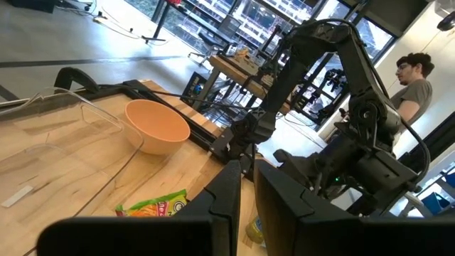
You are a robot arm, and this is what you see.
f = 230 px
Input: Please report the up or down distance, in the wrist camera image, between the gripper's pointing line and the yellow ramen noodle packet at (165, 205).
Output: 18.3 cm down
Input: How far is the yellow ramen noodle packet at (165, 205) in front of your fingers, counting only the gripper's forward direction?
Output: approximately 20.8 cm
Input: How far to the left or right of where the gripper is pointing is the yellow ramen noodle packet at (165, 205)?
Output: 11.3 cm left
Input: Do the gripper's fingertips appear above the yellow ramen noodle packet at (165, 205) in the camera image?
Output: yes
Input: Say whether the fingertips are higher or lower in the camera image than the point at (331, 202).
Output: higher
